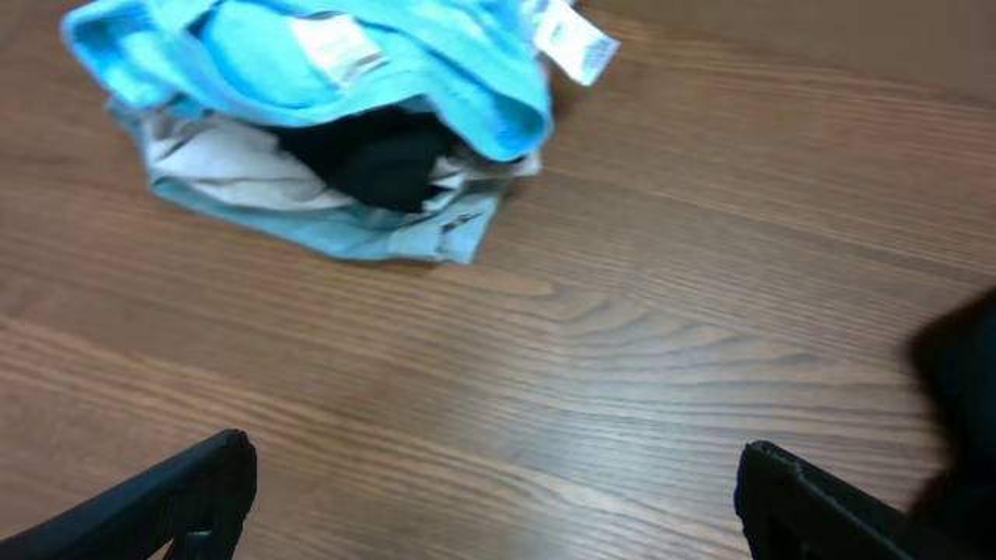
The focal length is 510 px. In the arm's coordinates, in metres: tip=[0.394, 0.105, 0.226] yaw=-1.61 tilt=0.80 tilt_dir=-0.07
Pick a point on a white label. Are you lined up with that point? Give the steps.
White label: at (571, 41)
Where the gripper would land if it went straight down: (482, 462)
Error right in the image ≈ 0.052 m
Error up in the image ≈ 0.262 m
Image right, in the arm's axes = (cos(yaw), sin(yaw)) = (cos(-1.61), sin(-1.61)) = (-0.039, -0.999)
Image up, in the arm's axes = (-sin(yaw), cos(yaw)) = (0.999, -0.039)
Move = error right × image right + error up × image up = 0.052 × (-0.039, -0.999) + 0.262 × (0.999, -0.039) = (0.260, -0.062) m
Goal = tip + move = (0.394, 0.105) + (0.260, -0.062) = (0.654, 0.043) m
Length of the move = √(0.260² + (-0.062)²) = 0.267 m
Lined up (within 0.02 m)? 0.267 ≥ 0.02, so no
